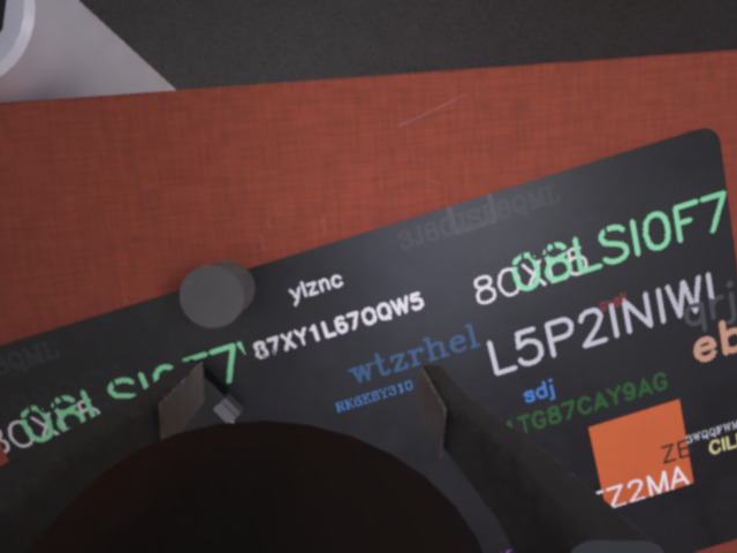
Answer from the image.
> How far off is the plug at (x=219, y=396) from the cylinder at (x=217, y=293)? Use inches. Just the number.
2.9
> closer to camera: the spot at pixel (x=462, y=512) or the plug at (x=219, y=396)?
plug at (x=219, y=396)
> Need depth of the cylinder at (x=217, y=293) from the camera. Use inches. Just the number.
7.5
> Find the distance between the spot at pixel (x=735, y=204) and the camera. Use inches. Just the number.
10.2
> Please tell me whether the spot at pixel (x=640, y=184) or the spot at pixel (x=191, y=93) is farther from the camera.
spot at pixel (x=640, y=184)
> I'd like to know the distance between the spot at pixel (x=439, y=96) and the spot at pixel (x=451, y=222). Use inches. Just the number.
3.1
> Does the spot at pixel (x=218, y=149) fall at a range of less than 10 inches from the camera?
Yes
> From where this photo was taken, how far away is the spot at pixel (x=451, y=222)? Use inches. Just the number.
9.2
